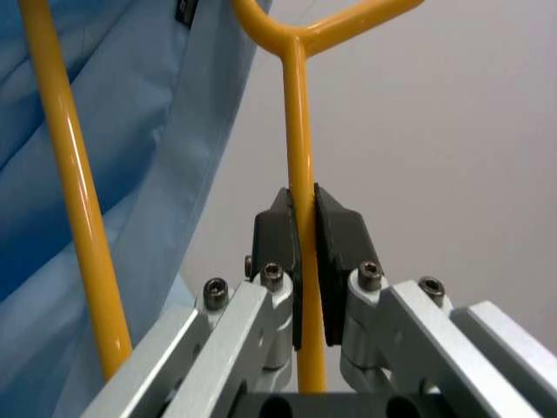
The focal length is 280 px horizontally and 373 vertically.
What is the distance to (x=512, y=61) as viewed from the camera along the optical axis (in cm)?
54.8

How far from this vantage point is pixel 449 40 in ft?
1.848

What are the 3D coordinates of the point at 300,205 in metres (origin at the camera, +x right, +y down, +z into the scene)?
(0.011, -0.002, 0.126)

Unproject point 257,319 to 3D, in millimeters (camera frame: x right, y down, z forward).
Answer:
(-5, 21, 72)

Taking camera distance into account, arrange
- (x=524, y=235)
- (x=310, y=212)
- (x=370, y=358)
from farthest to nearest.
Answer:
1. (x=524, y=235)
2. (x=310, y=212)
3. (x=370, y=358)

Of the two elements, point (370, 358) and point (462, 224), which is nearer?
point (370, 358)

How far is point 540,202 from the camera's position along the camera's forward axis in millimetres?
530

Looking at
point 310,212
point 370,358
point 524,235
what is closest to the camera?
point 370,358

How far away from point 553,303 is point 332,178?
17.29 inches

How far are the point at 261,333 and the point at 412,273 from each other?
534 millimetres

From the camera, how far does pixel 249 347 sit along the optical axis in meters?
0.068

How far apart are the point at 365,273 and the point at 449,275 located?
1.785 ft

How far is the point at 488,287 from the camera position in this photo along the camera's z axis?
0.525 m

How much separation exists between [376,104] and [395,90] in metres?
0.045

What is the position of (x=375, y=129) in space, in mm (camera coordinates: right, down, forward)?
(202, -124, 572)

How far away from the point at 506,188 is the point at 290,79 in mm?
597

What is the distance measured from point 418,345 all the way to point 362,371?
30mm

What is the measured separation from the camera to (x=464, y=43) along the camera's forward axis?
56.0 centimetres

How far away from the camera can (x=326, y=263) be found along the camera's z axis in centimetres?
9.9

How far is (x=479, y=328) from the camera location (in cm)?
6.9

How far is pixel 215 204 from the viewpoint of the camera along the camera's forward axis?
23.23 inches

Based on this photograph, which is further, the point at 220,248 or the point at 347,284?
the point at 220,248

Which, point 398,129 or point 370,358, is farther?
point 398,129
